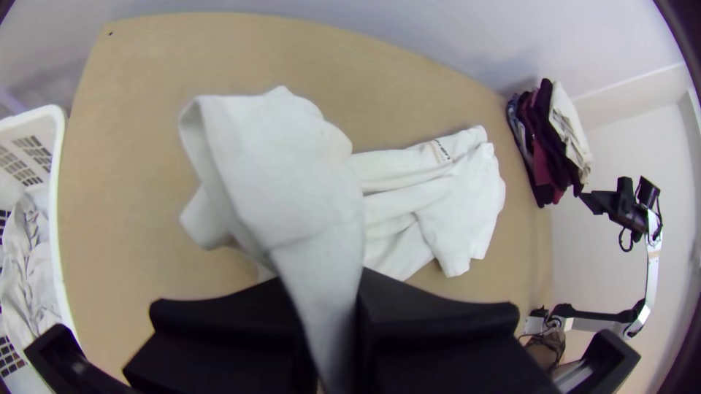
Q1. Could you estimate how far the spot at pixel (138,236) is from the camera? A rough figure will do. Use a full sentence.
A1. From the lens, the spot at pixel (138,236) is about 20 centimeters away.

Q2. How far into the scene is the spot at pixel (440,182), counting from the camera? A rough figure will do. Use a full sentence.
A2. The spot at pixel (440,182) appears at a camera distance of 33 centimeters.

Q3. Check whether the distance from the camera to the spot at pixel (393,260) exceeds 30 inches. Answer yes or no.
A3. No

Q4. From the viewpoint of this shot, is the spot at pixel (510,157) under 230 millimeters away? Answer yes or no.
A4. No

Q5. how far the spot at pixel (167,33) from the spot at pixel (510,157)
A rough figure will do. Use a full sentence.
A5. The real-world distance between the spot at pixel (167,33) and the spot at pixel (510,157) is approximately 76 centimeters.

